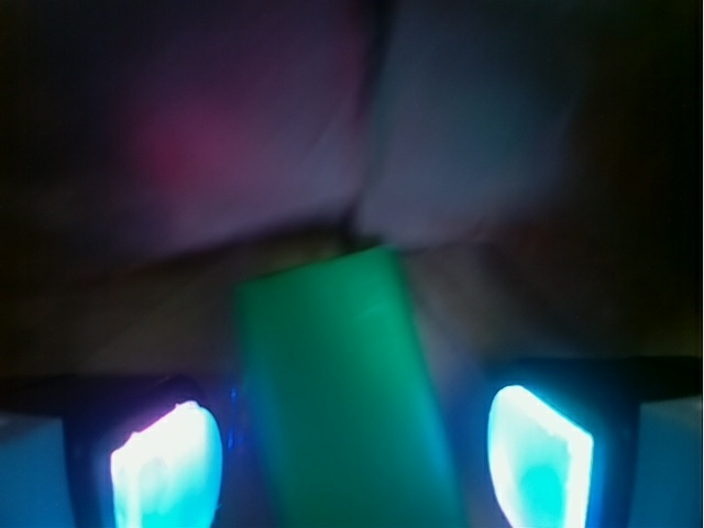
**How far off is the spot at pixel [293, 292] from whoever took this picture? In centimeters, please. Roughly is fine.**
7

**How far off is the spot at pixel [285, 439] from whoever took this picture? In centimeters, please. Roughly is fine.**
6

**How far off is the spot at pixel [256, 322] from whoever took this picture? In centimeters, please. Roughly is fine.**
7

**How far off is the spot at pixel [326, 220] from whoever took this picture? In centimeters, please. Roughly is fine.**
9

